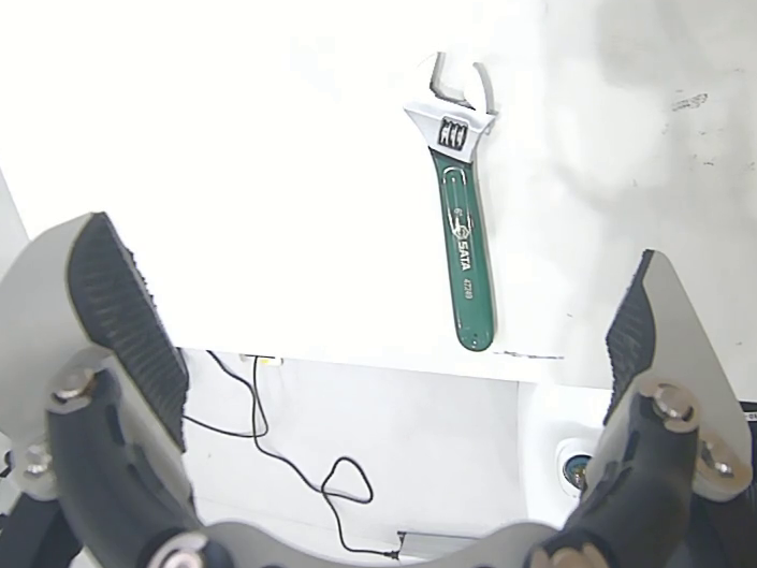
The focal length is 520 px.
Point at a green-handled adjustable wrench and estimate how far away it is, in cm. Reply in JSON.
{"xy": [449, 120], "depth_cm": 23.5}
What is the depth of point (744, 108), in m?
0.20
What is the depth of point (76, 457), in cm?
7.4
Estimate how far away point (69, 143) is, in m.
0.32
